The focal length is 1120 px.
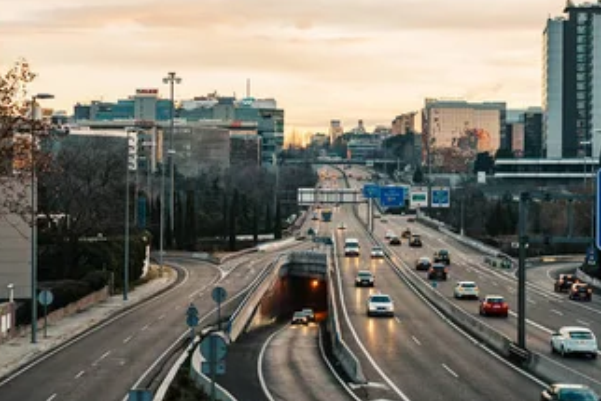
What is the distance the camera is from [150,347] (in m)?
53.3

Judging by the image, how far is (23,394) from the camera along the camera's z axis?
39441mm

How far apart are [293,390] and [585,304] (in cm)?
4270

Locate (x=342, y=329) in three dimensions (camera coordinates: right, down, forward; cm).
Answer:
(236, 727, 6388)

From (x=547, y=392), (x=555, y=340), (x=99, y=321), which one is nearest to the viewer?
(x=547, y=392)

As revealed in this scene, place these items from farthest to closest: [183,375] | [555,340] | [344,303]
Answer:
[344,303]
[555,340]
[183,375]

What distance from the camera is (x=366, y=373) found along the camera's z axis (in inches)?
1870

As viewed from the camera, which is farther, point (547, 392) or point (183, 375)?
point (183, 375)

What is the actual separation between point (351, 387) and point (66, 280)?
38.1m

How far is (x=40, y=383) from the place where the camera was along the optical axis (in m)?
42.1

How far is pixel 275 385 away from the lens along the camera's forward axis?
4536 cm

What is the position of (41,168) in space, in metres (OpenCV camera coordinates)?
(-9.44, -1.15, 40.63)

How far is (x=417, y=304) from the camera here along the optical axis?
3061 inches

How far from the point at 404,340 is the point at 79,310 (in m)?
22.5

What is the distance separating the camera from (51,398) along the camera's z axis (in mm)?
38555

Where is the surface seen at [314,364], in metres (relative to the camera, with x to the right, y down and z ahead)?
(0.65, 7.79, 53.61)

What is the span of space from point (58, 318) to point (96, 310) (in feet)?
18.7

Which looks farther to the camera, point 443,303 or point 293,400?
point 443,303

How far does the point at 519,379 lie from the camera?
45.5 meters

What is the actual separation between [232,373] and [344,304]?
96.0 ft

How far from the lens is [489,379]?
1783 inches

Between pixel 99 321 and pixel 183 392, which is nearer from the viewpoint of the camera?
pixel 183 392

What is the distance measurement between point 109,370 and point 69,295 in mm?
24834
